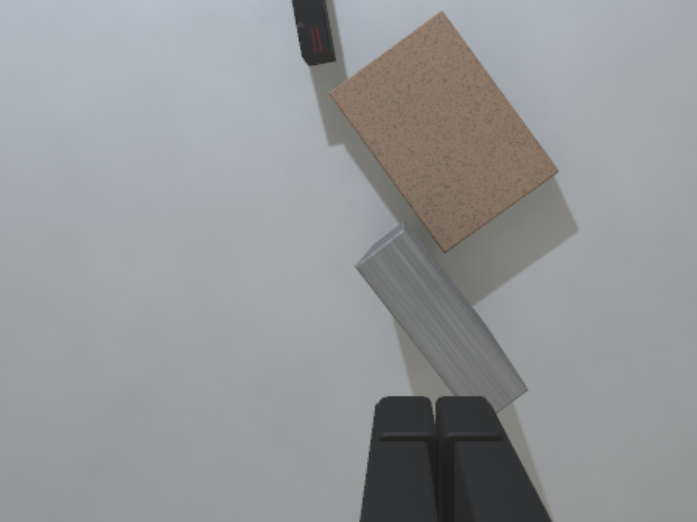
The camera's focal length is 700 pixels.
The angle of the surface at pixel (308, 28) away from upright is 90 degrees.
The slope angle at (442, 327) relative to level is 0 degrees.
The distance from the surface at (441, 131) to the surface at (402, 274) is 13.3cm.
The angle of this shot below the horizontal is 83 degrees.
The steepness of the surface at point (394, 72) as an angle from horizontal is 0 degrees.
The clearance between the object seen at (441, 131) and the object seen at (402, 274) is 0.6cm.
